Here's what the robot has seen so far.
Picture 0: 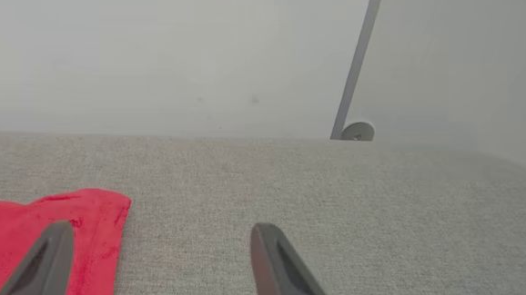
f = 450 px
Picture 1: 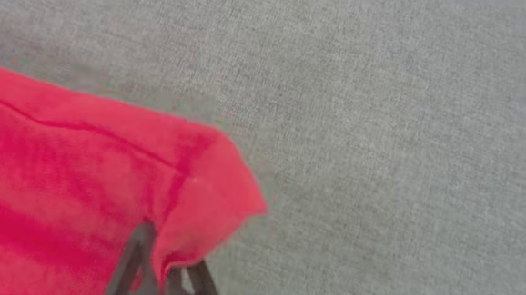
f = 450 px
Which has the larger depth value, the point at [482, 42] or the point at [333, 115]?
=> The point at [482, 42].
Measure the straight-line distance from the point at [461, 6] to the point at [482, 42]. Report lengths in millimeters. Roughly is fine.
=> 23 millimeters.
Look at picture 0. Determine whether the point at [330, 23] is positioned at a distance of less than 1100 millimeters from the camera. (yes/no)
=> Yes.
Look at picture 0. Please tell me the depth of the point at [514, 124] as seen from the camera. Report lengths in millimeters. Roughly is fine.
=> 738 millimeters.
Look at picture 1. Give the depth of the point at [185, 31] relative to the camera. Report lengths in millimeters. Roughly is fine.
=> 217 millimeters.
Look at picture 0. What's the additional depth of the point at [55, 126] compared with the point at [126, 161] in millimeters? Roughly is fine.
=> 200 millimeters.
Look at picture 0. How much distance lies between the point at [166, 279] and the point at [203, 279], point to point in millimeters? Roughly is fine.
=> 19 millimeters.
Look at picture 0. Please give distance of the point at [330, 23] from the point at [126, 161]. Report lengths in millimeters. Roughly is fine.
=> 300 millimeters.
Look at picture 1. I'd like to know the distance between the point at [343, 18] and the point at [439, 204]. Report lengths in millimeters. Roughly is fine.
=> 101 millimeters.
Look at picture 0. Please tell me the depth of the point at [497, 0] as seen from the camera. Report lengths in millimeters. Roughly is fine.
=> 622 millimeters.
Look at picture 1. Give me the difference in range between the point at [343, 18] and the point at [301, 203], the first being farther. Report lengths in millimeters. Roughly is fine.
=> 42 millimeters.
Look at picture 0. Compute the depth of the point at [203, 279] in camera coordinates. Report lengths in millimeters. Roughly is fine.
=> 229 millimeters.
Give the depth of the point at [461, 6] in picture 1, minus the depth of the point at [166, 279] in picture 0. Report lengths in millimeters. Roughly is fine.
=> 46 millimeters.
